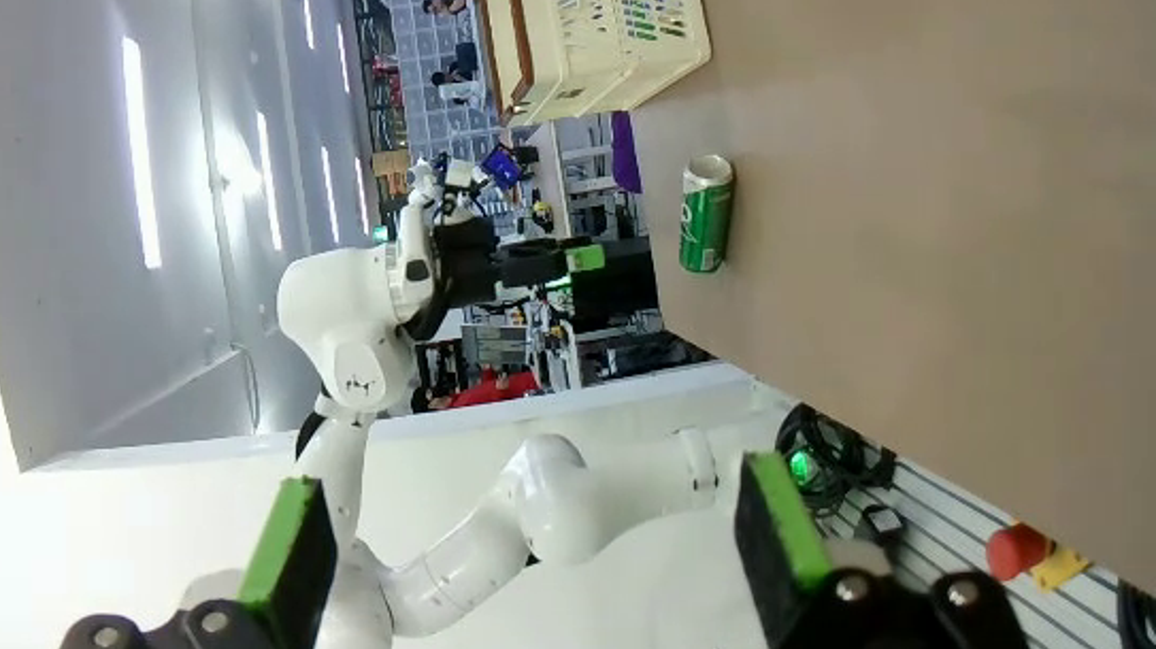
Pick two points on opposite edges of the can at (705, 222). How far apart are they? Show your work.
True span ≈ 13.3 cm
Opposite edges: (703, 273), (709, 157)
Apparent span = √((709 − 703)² + (273 − 157)²) = 116 px
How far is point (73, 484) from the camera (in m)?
1.80
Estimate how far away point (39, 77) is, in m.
2.27
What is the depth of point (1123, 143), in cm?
25.8
